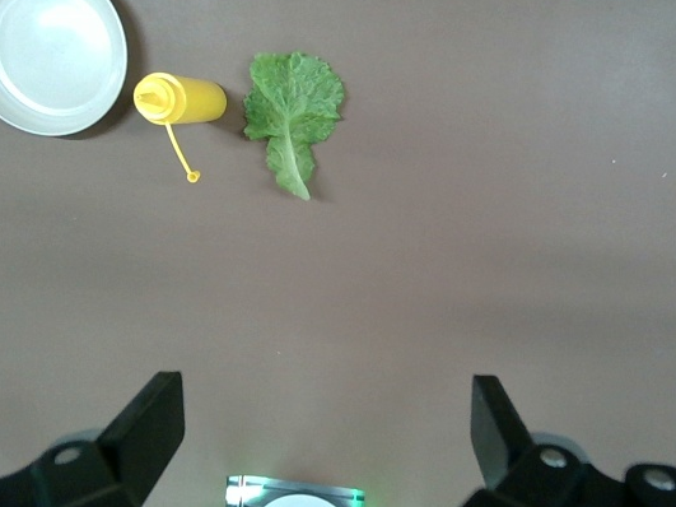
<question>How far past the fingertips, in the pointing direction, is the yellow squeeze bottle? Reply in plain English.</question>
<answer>The approach-axis offset between the TCP and the yellow squeeze bottle is 30.1 cm.</answer>
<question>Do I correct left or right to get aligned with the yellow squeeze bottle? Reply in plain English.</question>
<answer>To center on the yellow squeeze bottle, the arm must translate left.</answer>
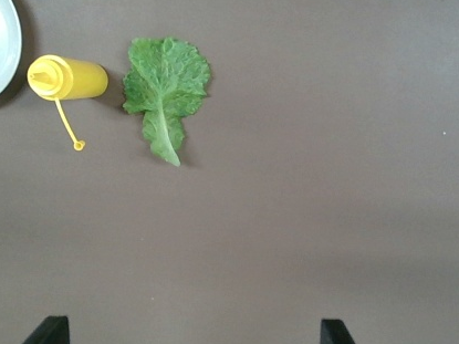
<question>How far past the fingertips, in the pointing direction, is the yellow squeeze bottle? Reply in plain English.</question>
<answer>The approach-axis offset between the TCP and the yellow squeeze bottle is 30.1 cm.</answer>
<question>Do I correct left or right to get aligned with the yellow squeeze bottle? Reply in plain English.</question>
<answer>To center on the yellow squeeze bottle, the arm must translate left.</answer>
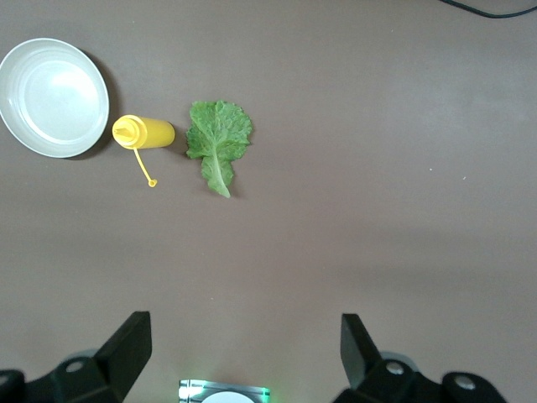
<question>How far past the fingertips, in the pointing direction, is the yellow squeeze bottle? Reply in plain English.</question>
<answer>The approach-axis offset between the TCP and the yellow squeeze bottle is 30.1 cm.</answer>
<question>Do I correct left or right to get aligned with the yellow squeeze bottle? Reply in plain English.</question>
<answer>To center on the yellow squeeze bottle, the arm must translate left.</answer>
